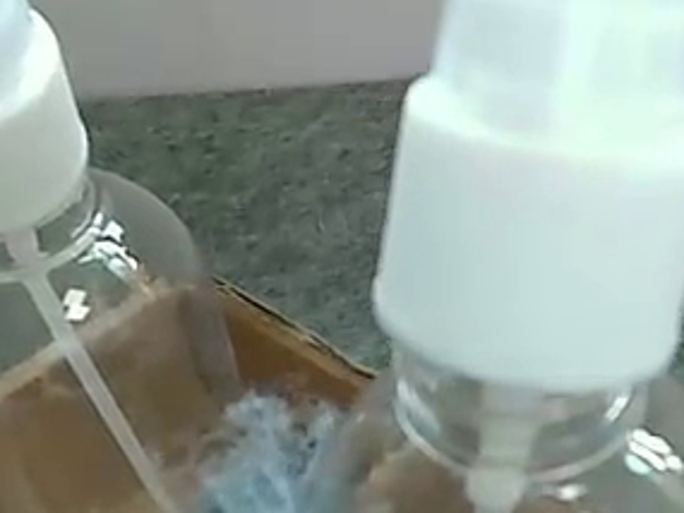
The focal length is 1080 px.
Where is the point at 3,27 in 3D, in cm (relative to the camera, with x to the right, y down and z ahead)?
(-3.4, -2.3, 11.3)

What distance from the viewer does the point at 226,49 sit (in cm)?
34.0

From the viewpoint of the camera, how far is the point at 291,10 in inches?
12.88

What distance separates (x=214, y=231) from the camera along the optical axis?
296 millimetres

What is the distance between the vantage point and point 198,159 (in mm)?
324

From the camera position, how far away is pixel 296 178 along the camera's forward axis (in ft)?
1.01

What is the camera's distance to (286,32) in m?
0.33

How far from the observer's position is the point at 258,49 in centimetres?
33.8

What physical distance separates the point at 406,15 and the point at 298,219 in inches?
2.94

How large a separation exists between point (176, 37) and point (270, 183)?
63mm

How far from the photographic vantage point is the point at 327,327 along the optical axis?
0.26 meters

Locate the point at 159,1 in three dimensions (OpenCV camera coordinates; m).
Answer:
(-0.054, -0.076, 0.329)

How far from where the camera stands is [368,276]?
271mm

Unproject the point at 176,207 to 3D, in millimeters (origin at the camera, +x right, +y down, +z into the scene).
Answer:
(-46, -14, 307)
